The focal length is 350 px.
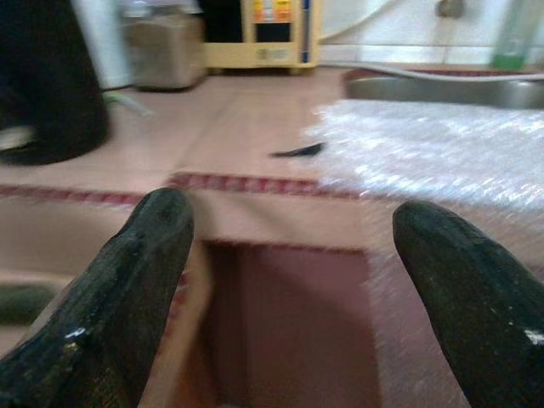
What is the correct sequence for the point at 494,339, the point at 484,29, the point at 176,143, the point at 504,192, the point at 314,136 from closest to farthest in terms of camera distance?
the point at 494,339 < the point at 504,192 < the point at 314,136 < the point at 176,143 < the point at 484,29

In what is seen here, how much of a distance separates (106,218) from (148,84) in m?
0.337

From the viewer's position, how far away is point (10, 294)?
0.330 m

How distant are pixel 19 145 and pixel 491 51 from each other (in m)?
0.879

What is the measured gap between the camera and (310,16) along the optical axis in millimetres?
598

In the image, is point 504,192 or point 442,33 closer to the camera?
point 504,192

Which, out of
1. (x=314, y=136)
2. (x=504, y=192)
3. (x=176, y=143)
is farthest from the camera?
(x=176, y=143)

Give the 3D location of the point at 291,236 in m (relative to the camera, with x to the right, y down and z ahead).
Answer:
(0.018, 0.035, 0.369)

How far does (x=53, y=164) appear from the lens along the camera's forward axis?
391 millimetres

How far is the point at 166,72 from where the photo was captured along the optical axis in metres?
0.570

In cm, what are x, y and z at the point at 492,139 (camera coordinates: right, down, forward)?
(22.9, -6.8, 35.6)

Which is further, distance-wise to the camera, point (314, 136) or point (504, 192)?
point (314, 136)

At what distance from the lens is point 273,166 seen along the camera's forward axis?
0.377 metres

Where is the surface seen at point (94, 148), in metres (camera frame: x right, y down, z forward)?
(-0.219, -0.068, 0.413)

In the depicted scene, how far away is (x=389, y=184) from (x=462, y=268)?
0.855ft

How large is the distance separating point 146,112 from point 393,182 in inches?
15.09

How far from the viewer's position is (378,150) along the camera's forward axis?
0.354 metres

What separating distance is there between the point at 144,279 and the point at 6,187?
0.385m

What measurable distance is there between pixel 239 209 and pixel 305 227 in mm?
72

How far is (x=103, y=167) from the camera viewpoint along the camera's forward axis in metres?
0.385

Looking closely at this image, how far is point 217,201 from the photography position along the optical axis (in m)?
0.358

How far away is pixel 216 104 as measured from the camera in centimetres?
54.8

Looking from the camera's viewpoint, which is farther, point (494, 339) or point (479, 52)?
point (479, 52)
